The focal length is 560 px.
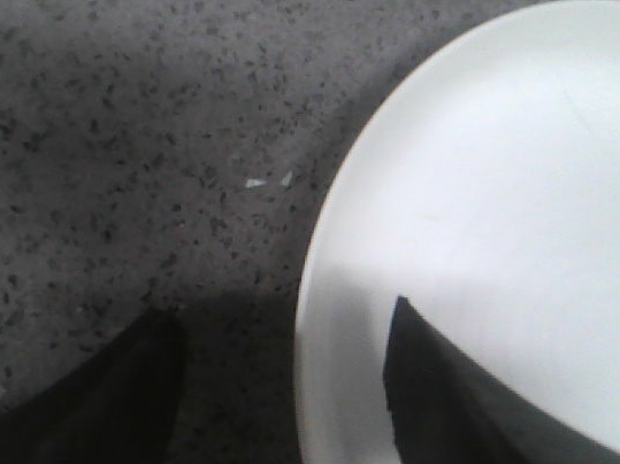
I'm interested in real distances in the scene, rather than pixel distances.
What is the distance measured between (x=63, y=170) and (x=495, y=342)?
4.58 inches

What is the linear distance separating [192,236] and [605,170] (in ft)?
0.391

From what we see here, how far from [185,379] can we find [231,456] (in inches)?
0.82

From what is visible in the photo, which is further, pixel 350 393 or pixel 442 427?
pixel 350 393

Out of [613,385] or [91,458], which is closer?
[91,458]

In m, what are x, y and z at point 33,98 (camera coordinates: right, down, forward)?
(-0.063, -0.031, 0.127)

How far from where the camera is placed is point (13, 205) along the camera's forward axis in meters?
0.124

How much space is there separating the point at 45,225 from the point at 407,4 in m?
0.111

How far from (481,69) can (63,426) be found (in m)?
0.127

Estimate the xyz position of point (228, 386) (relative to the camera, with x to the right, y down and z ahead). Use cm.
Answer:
(-1.9, 3.6, 13.2)

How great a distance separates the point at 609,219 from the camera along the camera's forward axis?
0.166 m

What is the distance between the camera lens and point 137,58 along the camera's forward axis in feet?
0.443

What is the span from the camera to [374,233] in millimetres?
141

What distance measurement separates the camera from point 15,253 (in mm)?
123

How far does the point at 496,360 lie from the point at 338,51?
0.301ft

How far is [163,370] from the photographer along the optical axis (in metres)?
0.110

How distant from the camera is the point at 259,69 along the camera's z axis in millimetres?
143

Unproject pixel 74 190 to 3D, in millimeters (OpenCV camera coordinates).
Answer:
(-54, -10, 127)

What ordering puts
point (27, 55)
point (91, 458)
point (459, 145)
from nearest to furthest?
point (91, 458) < point (27, 55) < point (459, 145)

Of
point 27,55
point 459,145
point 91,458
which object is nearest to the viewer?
point 91,458

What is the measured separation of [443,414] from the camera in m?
0.095

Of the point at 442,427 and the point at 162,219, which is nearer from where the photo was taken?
the point at 442,427

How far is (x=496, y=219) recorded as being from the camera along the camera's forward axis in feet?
0.513
